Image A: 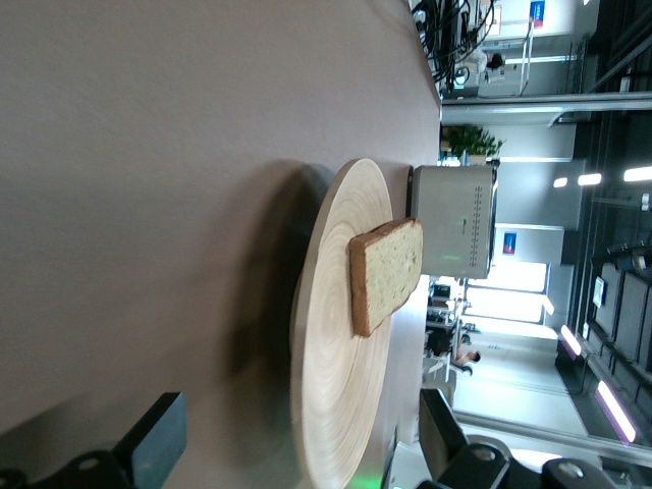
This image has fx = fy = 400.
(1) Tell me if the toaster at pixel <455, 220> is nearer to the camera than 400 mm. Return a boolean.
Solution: false
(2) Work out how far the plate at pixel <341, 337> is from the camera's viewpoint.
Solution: Seen from the camera, the plate at pixel <341, 337> lies at a depth of 400 mm.
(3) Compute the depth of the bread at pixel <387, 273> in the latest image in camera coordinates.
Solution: The range from the camera to the bread at pixel <387, 273> in the latest image is 440 mm.
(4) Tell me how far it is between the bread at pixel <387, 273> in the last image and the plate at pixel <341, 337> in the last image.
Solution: The real-world distance between the bread at pixel <387, 273> in the last image and the plate at pixel <341, 337> in the last image is approximately 91 mm.
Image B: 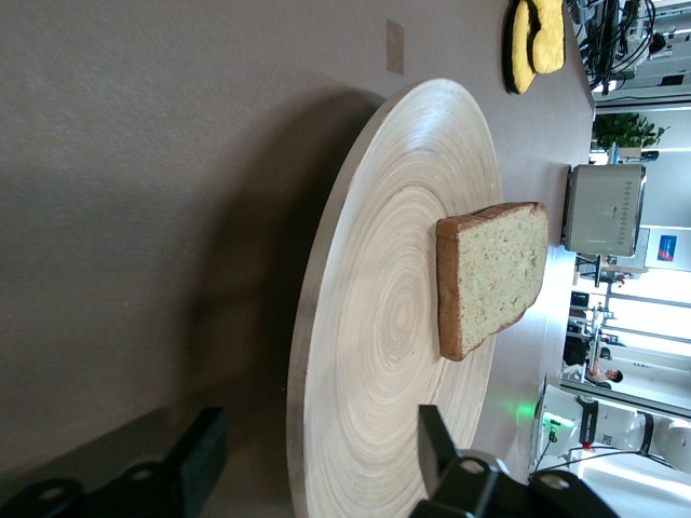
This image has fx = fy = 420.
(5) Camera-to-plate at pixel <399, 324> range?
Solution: Along the camera's viewing axis, the plate at pixel <399, 324> is 287 mm out.
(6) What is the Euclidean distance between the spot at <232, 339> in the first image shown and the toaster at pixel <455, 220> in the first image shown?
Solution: Measured in 3D, the distance from the spot at <232, 339> in the first image shown to the toaster at pixel <455, 220> in the first image shown is 681 mm.
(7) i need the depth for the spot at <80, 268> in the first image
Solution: The camera sees the spot at <80, 268> in the first image at a depth of 144 mm.
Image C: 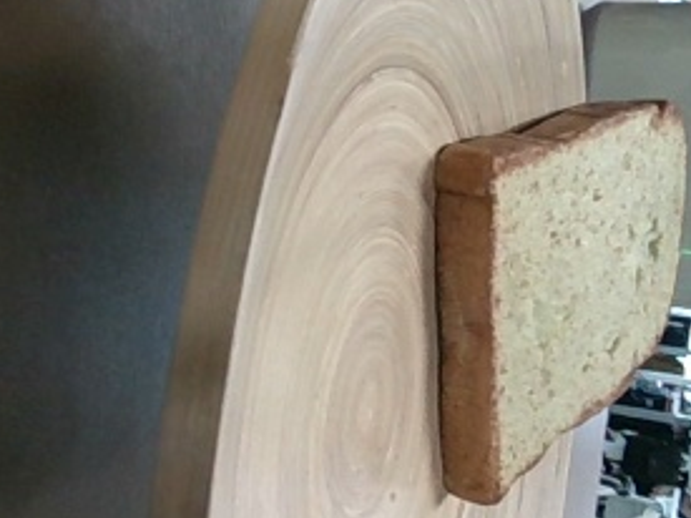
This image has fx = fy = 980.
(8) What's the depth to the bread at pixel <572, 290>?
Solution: In this image, the depth of the bread at pixel <572, 290> is roughly 321 mm.
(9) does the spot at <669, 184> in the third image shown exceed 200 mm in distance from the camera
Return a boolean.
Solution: true
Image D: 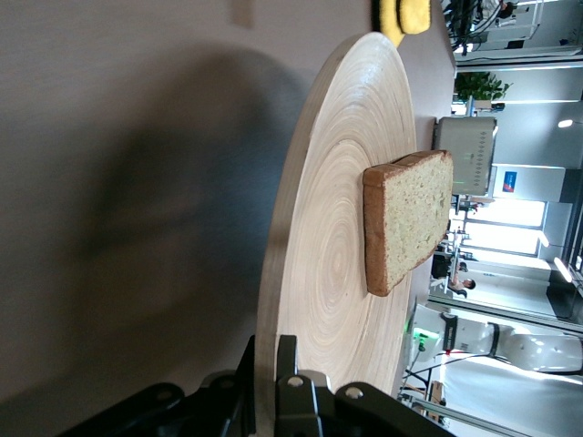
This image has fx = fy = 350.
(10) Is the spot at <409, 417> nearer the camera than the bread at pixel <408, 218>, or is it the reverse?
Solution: Between the spot at <409, 417> and the bread at pixel <408, 218>, the one closer to the camera is the spot at <409, 417>.
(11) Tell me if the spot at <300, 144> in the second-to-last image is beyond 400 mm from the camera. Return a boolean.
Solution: false
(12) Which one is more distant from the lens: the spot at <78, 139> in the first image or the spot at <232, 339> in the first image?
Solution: In terms of distance to the camera, between the spot at <78, 139> in the first image and the spot at <232, 339> in the first image the larger belongs to the spot at <232, 339> in the first image.
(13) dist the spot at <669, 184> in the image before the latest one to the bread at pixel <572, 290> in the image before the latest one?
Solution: A string stretched from the spot at <669, 184> in the image before the latest one to the bread at pixel <572, 290> in the image before the latest one would measure 79 mm.
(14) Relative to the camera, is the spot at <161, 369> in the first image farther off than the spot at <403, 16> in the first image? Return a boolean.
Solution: false
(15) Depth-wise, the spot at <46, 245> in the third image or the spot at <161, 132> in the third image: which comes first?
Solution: Of the spot at <161, 132> in the third image and the spot at <46, 245> in the third image, the one nearer the lens is the spot at <46, 245> in the third image.
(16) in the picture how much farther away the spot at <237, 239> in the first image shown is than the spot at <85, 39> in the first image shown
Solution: Relative to the spot at <85, 39> in the first image shown, the spot at <237, 239> in the first image shown is further back by 102 mm.
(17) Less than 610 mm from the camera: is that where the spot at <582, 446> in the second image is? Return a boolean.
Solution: false
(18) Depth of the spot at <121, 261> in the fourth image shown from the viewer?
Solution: The picture puts the spot at <121, 261> in the fourth image shown at a depth of 145 mm.
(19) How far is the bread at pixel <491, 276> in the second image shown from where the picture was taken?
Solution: By my estimate, the bread at pixel <491, 276> in the second image shown is 347 mm from the camera.
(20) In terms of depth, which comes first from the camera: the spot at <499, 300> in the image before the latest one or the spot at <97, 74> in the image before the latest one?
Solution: Between the spot at <499, 300> in the image before the latest one and the spot at <97, 74> in the image before the latest one, the one closer to the camera is the spot at <97, 74> in the image before the latest one.
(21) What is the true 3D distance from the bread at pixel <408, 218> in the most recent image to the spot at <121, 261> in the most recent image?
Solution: Straight-line distance, the bread at pixel <408, 218> in the most recent image to the spot at <121, 261> in the most recent image: 237 mm.
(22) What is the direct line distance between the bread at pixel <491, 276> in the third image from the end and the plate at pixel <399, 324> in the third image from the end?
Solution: The 3D distance between the bread at pixel <491, 276> in the third image from the end and the plate at pixel <399, 324> in the third image from the end comes to 107 mm.
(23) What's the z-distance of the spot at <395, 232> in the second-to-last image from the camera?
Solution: The distance between the lens and the spot at <395, 232> in the second-to-last image is 253 mm.
